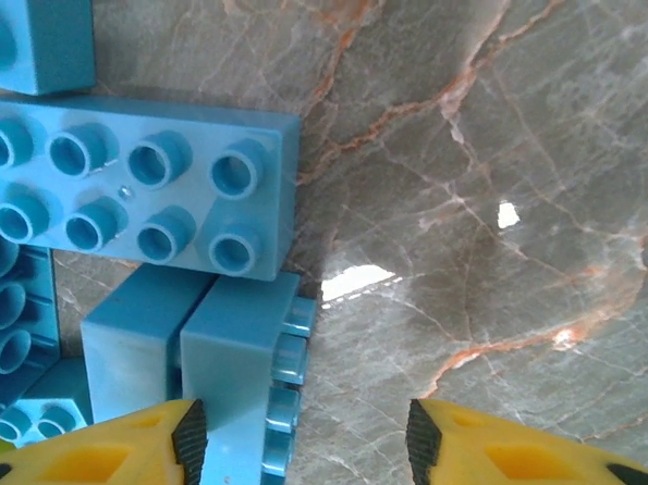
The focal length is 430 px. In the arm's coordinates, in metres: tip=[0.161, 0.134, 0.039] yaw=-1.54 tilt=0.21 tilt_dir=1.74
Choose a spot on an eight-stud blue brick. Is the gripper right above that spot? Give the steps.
Eight-stud blue brick: at (5, 345)
Spot straight below the gripper: (309, 403)
Offset right in the image ≈ -0.085 m
Offset up in the image ≈ 0.001 m
Image right, in the arm's axes = (cos(yaw), sin(yaw)) = (cos(-1.54), sin(-1.54)) = (0.031, -1.000)
Image up, in the arm's axes = (-sin(yaw), cos(yaw)) = (1.000, 0.031)
Move = offset right * image right + offset up * image up = -0.085 * (0.031, -1.000) + 0.001 * (1.000, 0.031) = (-0.002, 0.085) m
New position = tip + move = (0.161, 0.134) + (-0.002, 0.085) = (0.159, 0.219) m
Distance to move = sqrt((-0.002)^2 + 0.085^2) = 0.085 m
Lined up (within 0.02 m)? 0.085 >= 0.02, so no
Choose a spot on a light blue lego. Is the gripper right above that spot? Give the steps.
Light blue lego: at (242, 352)
Spot straight below the gripper: (309, 403)
Offset right in the image ≈ -0.012 m
Offset up in the image ≈ 0.019 m
Image right, in the arm's axes = (cos(yaw), sin(yaw)) = (cos(-1.54), sin(-1.54)) = (0.031, -1.000)
Image up, in the arm's axes = (-sin(yaw), cos(yaw)) = (1.000, 0.031)
Move = offset right * image right + offset up * image up = -0.012 * (0.031, -1.000) + 0.019 * (1.000, 0.031) = (0.019, 0.013) m
New position = tip + move = (0.161, 0.134) + (0.019, 0.013) = (0.180, 0.147) m
Distance to move = sqrt(0.019^2 + 0.013^2) = 0.023 m
Lined up (within 0.02 m)? 0.023 >= 0.02, so no
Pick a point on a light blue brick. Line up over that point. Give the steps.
Light blue brick: at (131, 332)
Spot straight below the gripper: (309, 403)
Offset right in the image ≈ -0.035 m
Offset up in the image ≈ 0.021 m
Image right, in the arm's axes = (cos(yaw), sin(yaw)) = (cos(-1.54), sin(-1.54)) = (0.031, -1.000)
Image up, in the arm's axes = (-sin(yaw), cos(yaw)) = (1.000, 0.031)
Move = offset right * image right + offset up * image up = -0.035 * (0.031, -1.000) + 0.021 * (1.000, 0.031) = (0.020, 0.036) m
New position = tip + move = (0.161, 0.134) + (0.020, 0.036) = (0.181, 0.170) m
Distance to move = sqrt(0.020^2 + 0.036^2) = 0.041 m
Lined up before moving (within 0.02 m)? 0.041 >= 0.02, so no
